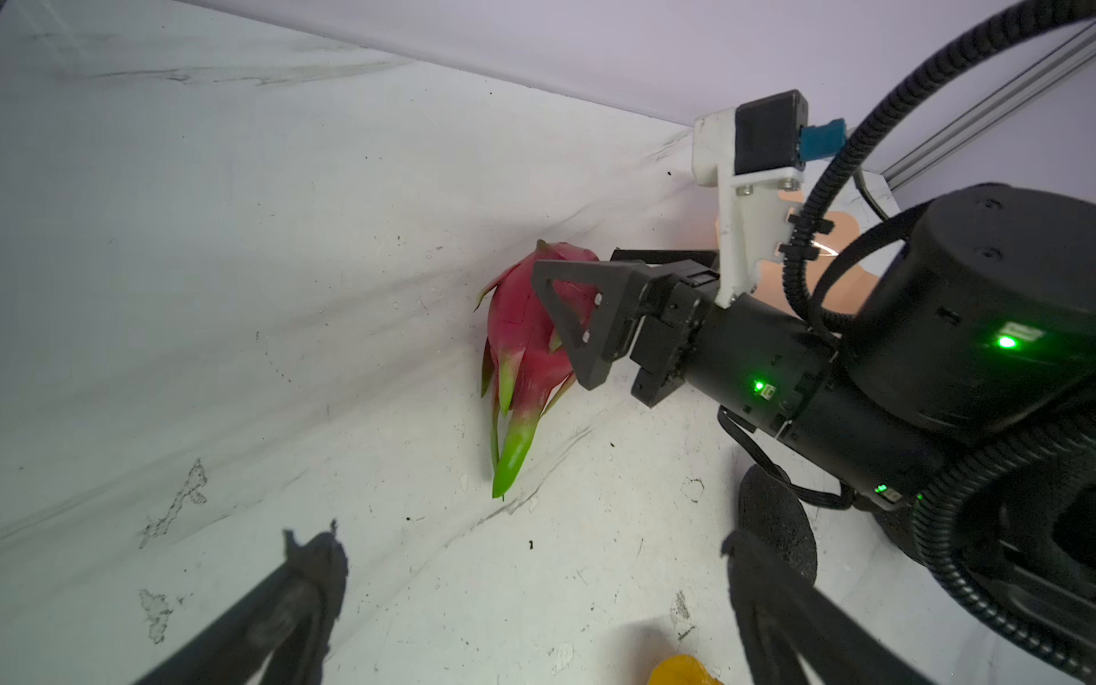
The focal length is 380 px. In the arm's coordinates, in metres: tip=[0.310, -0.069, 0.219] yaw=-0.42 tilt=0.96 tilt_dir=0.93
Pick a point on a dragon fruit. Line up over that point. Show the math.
Dragon fruit: at (527, 365)
Spot straight below the gripper: (452, 546)
Offset right in the image ≈ 0.029 m
Offset up in the image ≈ 0.101 m
Image right, in the arm's axes = (cos(yaw), sin(yaw)) = (cos(-0.42), sin(-0.42)) = (0.913, -0.408)
Image up, in the arm's axes = (-sin(yaw), cos(yaw)) = (0.408, 0.913)
Move = offset right × image right + offset up × image up = 0.029 × (0.913, -0.408) + 0.101 × (0.408, 0.913) = (0.068, 0.080) m
Goal = tip + move = (0.310, -0.069) + (0.068, 0.080) = (0.378, 0.011) m
Length of the move = √(0.068² + 0.080²) = 0.105 m
Lined up to begin with (within 0.02 m)? 0.105 ≥ 0.02, so no
